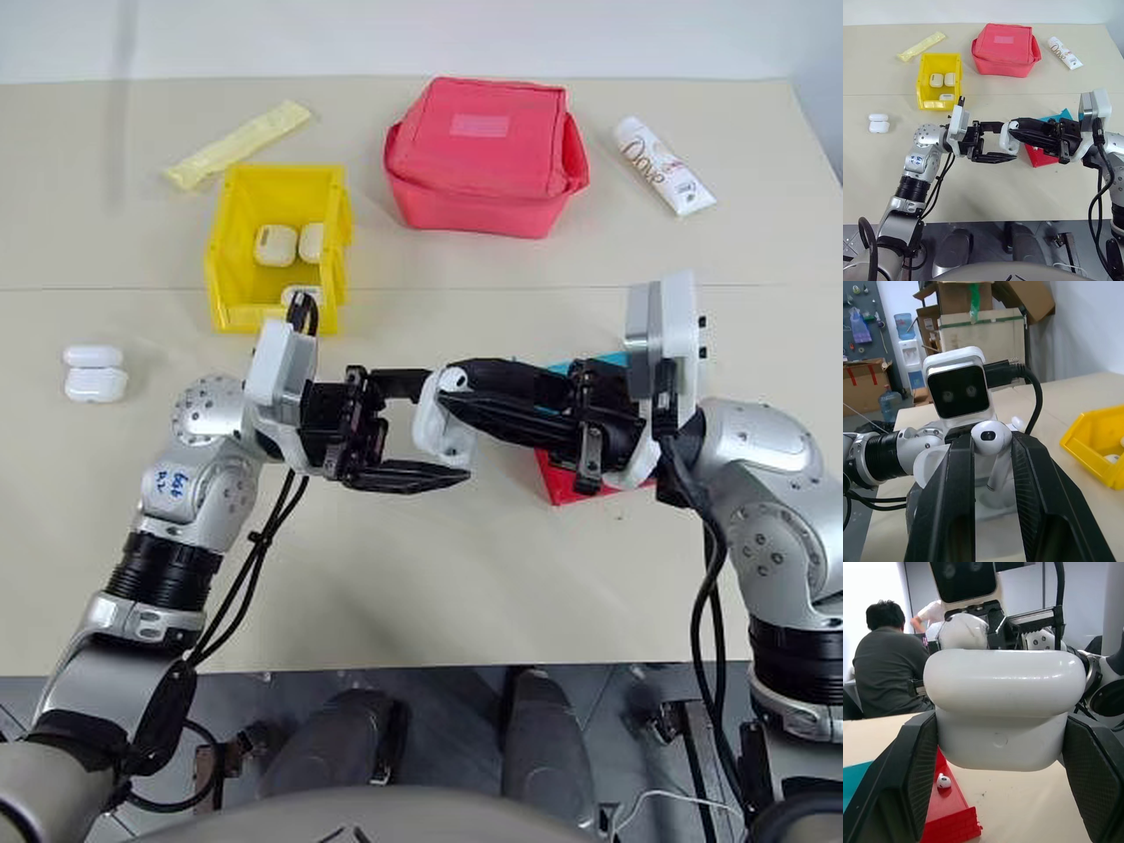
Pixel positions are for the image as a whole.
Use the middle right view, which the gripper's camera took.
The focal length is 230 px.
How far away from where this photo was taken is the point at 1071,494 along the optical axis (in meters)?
0.064

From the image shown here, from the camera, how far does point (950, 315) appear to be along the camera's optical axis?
37.87 inches

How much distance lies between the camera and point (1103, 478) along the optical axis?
0.334m

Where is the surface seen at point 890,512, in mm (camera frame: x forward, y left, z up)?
(338, 138, -135)

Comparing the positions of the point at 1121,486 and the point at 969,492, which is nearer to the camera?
the point at 969,492

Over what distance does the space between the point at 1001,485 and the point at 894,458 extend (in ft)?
0.585

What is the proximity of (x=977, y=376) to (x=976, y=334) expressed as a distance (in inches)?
36.64

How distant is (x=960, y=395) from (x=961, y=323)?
3.003ft

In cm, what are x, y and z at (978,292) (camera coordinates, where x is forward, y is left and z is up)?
(97.6, 2.4, 54.7)

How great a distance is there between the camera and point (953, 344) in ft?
3.335

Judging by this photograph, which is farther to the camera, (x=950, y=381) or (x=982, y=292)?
(x=982, y=292)

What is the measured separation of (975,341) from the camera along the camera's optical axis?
1038mm

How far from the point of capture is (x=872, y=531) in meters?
0.309

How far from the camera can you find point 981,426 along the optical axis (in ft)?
0.335

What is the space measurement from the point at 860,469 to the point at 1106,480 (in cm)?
32.5

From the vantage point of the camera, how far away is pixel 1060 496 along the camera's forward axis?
6.3 cm

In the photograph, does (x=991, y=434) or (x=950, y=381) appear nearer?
(x=991, y=434)
